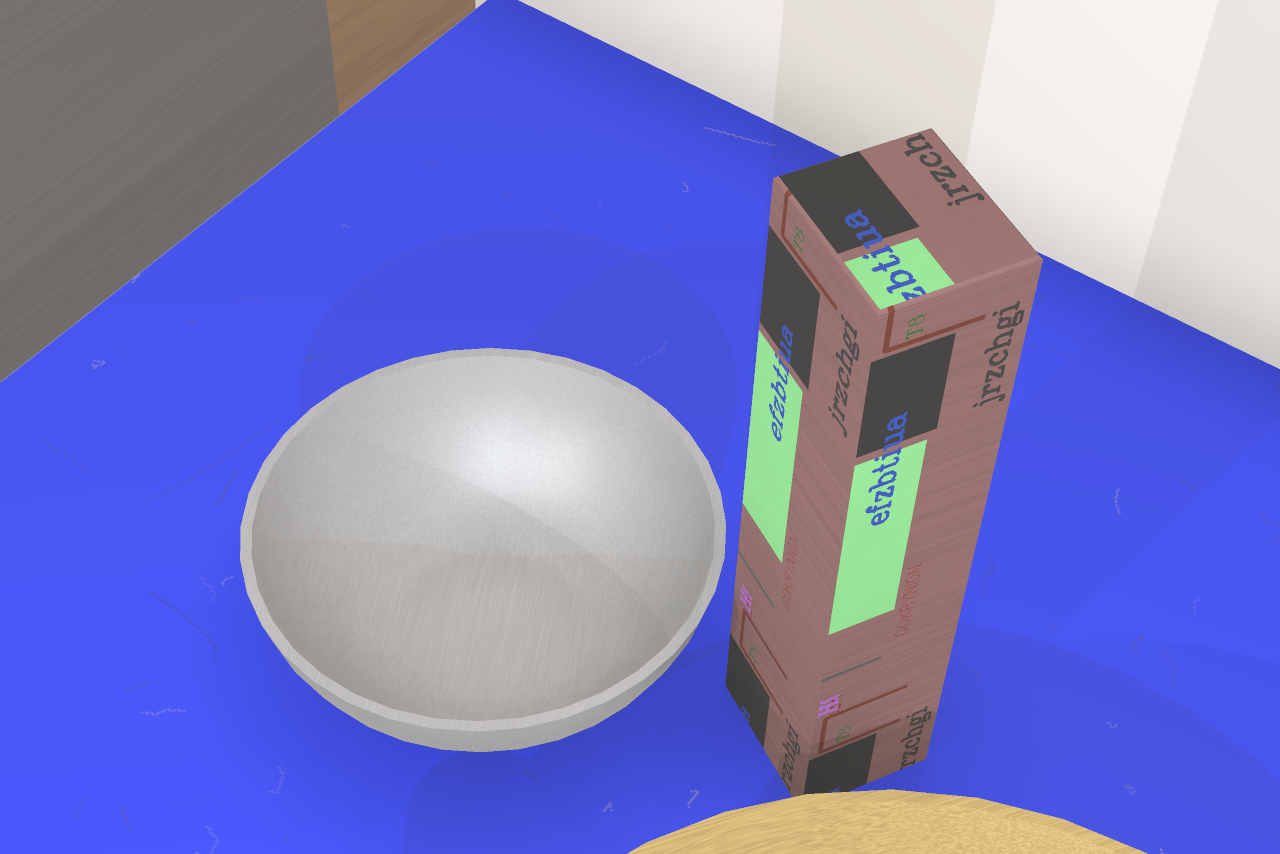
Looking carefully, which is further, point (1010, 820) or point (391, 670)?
point (391, 670)

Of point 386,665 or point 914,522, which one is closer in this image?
point 914,522

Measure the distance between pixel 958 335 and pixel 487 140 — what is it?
0.333 m

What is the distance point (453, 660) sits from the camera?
0.584 meters

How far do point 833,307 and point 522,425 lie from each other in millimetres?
193

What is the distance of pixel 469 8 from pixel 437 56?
4.179 ft

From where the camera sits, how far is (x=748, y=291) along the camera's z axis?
68.6 cm

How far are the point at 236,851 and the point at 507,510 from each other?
12.8 cm

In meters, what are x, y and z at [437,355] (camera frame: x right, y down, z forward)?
(-0.058, -0.020, 0.599)

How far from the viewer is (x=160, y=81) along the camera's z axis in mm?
827

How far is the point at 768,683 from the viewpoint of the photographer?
549 millimetres

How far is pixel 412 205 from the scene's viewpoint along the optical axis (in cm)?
71.0

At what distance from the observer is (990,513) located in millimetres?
628

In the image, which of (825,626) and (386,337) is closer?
(825,626)

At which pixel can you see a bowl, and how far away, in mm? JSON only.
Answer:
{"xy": [483, 547], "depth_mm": 610}

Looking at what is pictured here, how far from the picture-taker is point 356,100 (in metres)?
1.918

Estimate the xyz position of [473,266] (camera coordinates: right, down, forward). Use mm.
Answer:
(-55, -53, 691)

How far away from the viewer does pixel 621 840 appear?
55.2 cm
